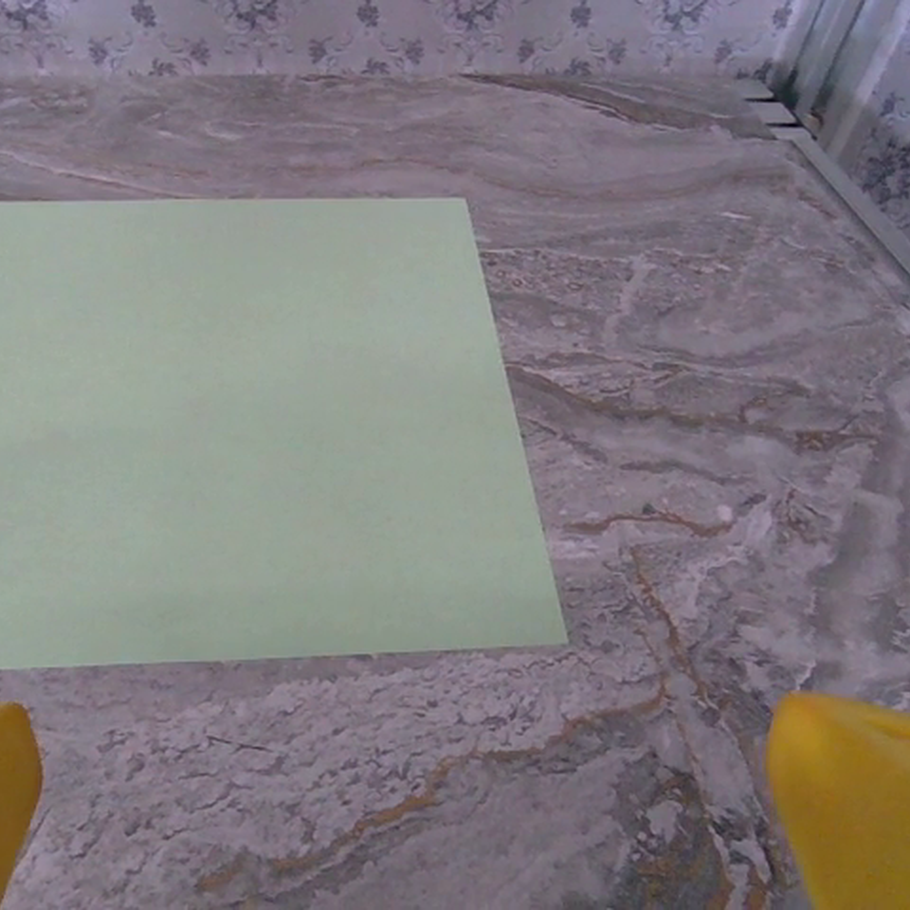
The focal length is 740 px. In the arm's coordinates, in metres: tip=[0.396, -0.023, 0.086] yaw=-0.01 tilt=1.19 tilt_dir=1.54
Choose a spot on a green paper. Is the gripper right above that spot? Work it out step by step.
Green paper: pixel (152, 431)
Spot straight below the gripper: (394, 875)
Offset right in the picture ≈ -0.069 m
Offset up in the picture ≈ 0.115 m
Picture right, in the arm's axes = (cos(yaw), sin(yaw)) = (cos(-0.01), sin(-0.01)) = (1.000, -0.010)
Picture up, in the arm's axes = (-sin(yaw), cos(yaw)) = (0.010, 1.000)
Move = offset right × picture right + offset up × picture up = -0.069 × (1.000, -0.010) + 0.115 × (0.010, 1.000) = (-0.068, 0.116) m
Target = tip + move = (0.396, -0.023) + (-0.068, 0.116) = (0.328, 0.093) m
Length of the move = √((-0.068)² + 0.116²) = 0.134 m
Lined up (within 0.02 m)? 0.134 ≥ 0.02, so no
